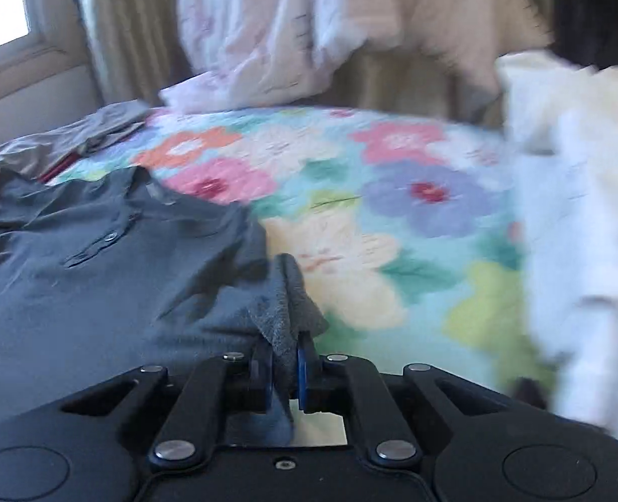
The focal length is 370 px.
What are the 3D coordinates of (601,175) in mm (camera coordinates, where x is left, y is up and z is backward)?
(-228, 59, -220)

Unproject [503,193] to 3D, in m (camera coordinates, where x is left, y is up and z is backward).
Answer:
(-0.239, 0.070, -0.412)

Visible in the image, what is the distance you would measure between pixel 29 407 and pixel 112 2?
1.300 meters

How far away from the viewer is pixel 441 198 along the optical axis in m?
0.409

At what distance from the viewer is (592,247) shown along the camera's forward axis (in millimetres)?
178

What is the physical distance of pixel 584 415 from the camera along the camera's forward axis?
13.6cm

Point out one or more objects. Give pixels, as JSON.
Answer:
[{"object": "grey sleeve", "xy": [290, 311]}]

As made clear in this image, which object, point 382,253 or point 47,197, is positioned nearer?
point 382,253

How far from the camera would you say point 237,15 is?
2.240 ft

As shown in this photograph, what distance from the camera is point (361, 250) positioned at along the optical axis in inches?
13.54

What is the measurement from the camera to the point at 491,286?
29.2 cm

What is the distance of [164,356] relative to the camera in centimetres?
22.1

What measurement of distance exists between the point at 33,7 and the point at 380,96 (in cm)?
130.3

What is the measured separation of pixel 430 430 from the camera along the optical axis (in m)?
0.070

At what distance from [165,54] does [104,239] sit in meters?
1.199

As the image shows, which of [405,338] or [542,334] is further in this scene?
[405,338]

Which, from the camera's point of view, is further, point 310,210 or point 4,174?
point 4,174

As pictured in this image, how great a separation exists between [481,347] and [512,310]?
0.049 m
